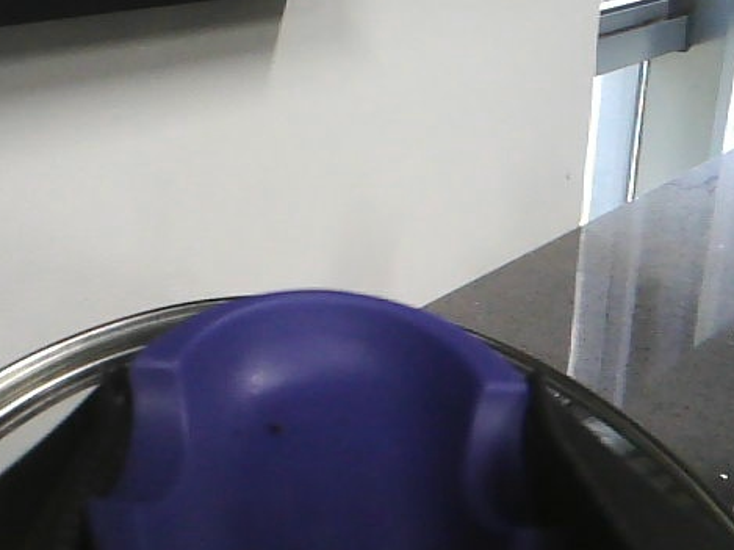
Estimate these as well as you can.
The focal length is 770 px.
Need to know the nearer one: the spot at pixel 543,488 or the spot at pixel 94,77. -> the spot at pixel 543,488
Which one is less deep in the scene, the spot at pixel 224,83 or the spot at pixel 509,115? -> the spot at pixel 224,83
Which one is more in the foreground, the spot at pixel 263,262 or the spot at pixel 8,68? -> the spot at pixel 8,68
Estimate the distance between the camera and the spot at pixel 265,168. A rough figure will do. -> approx. 0.52 metres
If you stretched a string from the spot at pixel 8,68 straight to the spot at pixel 265,168, how long would it be? A rough figure will do. -> approx. 0.18 metres
Checking: how far is the spot at pixel 509,115 from the spot at pixel 224,83? A rough figure will do. -> approx. 0.30 metres
